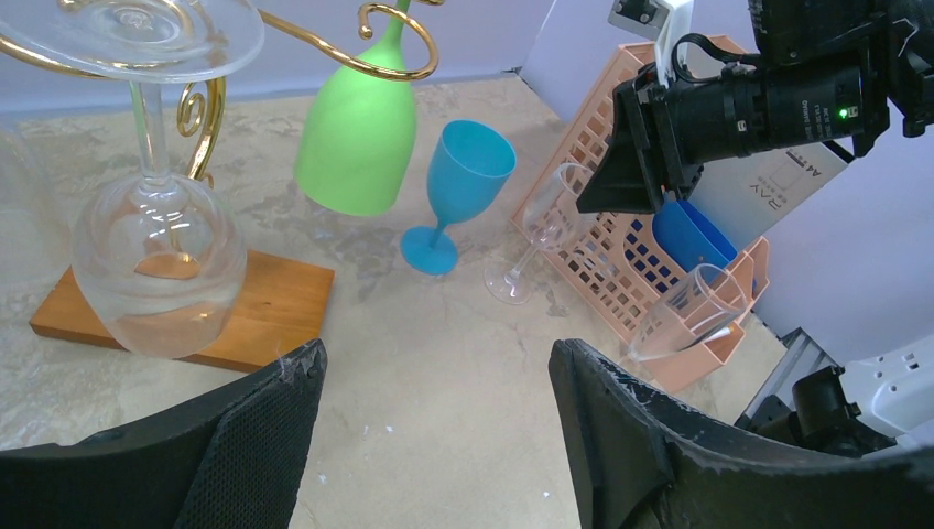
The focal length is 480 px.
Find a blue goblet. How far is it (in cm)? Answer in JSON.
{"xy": [455, 186], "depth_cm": 46.1}
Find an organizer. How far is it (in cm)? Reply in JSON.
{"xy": [617, 267], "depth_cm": 58.8}
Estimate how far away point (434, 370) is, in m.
0.491
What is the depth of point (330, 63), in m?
0.703
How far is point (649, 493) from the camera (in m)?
0.079
